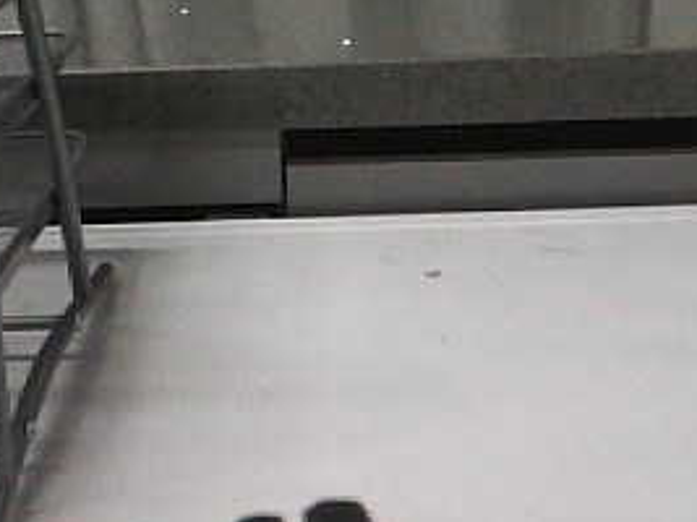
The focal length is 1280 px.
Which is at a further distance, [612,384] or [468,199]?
[468,199]

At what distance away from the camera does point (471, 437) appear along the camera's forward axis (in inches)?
20.80

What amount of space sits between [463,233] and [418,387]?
0.176 metres

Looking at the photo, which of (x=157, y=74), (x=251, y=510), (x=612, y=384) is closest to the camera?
(x=251, y=510)

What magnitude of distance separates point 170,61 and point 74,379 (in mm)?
237

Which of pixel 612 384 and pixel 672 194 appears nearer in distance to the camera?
pixel 612 384

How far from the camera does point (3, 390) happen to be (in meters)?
0.471

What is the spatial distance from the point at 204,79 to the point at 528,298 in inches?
8.88

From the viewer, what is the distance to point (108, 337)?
62.1cm

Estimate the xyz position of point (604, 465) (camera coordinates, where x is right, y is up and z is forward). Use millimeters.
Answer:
(99, -80, 507)

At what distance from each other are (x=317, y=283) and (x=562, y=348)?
14.0 centimetres

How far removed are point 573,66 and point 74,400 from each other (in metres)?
0.338

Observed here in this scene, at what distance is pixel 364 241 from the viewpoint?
0.723m

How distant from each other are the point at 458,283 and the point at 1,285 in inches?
10.05

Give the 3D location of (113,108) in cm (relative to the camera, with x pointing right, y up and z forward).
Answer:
(-13.6, 8.8, 73.8)

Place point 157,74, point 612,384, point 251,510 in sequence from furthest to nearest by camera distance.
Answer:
point 157,74 > point 612,384 > point 251,510

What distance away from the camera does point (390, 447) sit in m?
0.521

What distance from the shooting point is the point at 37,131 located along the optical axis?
607 millimetres

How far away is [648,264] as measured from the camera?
68.2 cm

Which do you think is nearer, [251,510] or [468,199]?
[251,510]

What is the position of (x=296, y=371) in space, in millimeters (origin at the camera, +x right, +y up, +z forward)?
(-24, -51, 585)

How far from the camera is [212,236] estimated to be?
0.735 meters

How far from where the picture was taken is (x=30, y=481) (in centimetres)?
50.4
